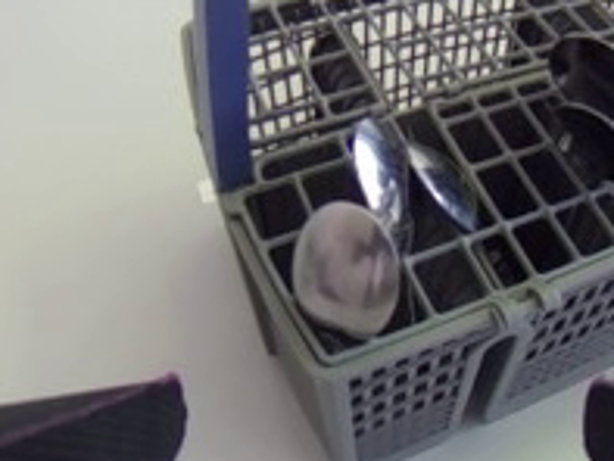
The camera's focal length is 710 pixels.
In this picture, how far from the camera is the surface at (612, 344)? (Unit: cm) Just the number. -> 25.1
In this picture, how far from the camera is the surface at (319, 316)? (Unit: cm) Just the number. -> 17.1
In this picture, how far from the camera is the surface at (484, 322)? (Unit: cm) Just the number. -> 17.5
